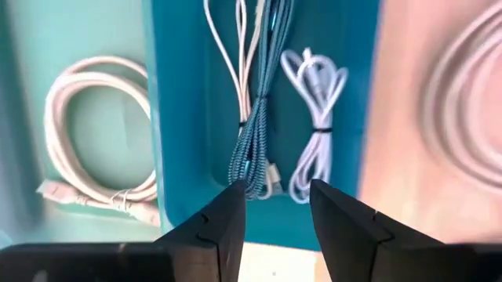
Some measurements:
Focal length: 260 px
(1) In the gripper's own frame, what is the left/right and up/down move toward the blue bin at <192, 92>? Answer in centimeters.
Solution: left: 5.6 cm, then up: 2.6 cm
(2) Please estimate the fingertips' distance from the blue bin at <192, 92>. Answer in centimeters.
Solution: 11.4 cm
